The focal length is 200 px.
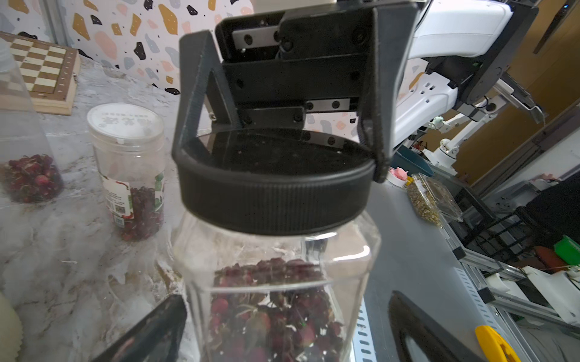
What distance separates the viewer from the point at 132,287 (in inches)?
10.13

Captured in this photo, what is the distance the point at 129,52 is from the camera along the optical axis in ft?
1.875

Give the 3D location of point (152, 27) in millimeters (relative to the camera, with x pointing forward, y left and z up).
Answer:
(540, 355, 399)

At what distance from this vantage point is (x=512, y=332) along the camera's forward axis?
0.465 metres

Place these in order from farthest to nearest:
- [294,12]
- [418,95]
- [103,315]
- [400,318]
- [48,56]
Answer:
[48,56] > [418,95] > [103,315] > [294,12] > [400,318]

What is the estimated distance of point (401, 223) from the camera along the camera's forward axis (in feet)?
1.960

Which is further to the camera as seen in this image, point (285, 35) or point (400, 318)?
point (285, 35)

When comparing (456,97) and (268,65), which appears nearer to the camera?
(268,65)

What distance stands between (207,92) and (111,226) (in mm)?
287

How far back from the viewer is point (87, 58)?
21.16 inches

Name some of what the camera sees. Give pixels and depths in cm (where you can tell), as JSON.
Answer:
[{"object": "tube", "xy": [22, 134]}, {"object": "squat jar", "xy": [276, 282]}, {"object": "labelled jar", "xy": [128, 176], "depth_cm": 22.2}]

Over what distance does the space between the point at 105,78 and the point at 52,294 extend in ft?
1.683

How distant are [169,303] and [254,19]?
150 millimetres

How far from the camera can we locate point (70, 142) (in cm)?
36.2

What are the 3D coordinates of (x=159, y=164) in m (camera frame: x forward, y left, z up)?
(0.240, 0.150, 0.027)

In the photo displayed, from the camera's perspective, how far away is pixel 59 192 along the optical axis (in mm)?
294

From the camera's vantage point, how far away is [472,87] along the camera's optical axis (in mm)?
345
